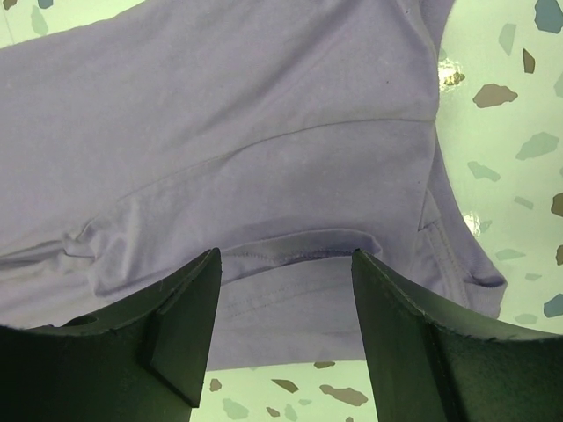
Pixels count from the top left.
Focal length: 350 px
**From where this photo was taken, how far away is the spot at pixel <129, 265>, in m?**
About 0.219 meters from the camera.

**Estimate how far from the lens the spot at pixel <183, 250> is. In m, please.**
It's roughly 0.223 meters from the lens.

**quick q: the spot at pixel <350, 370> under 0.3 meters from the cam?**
Yes.

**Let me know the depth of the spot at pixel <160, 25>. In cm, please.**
19.7 centimeters, roughly.

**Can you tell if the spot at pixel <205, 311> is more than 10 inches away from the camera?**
No.

